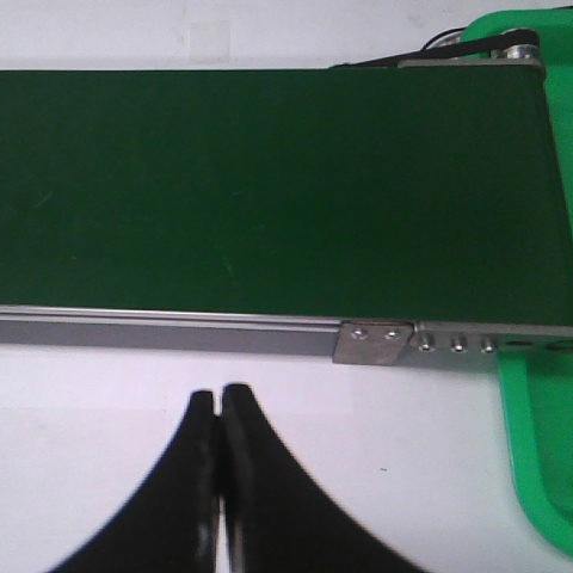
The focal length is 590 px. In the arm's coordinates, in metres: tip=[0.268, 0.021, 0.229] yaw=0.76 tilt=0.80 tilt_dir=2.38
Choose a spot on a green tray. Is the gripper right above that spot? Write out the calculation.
Green tray: at (552, 393)
Where the gripper would land: (250, 497)
Error right in the picture ≈ 0.164 m
Error up in the picture ≈ 0.055 m
Picture right, in the arm's axes = (cos(yaw), sin(yaw)) = (cos(0.76), sin(0.76)) = (0.725, 0.689)
Picture up, in the arm's axes = (-sin(yaw), cos(yaw)) = (-0.689, 0.725)
Move = error right × picture right + error up × picture up = 0.164 × (0.725, 0.689) + 0.055 × (-0.689, 0.725) = (0.081, 0.153) m
Target = tip + move = (0.268, 0.021) + (0.081, 0.153) = (0.349, 0.174) m
Length of the move = √(0.081² + 0.153²) = 0.173 m
Lined up (within 0.02 m)? 0.173 ≥ 0.02, so no
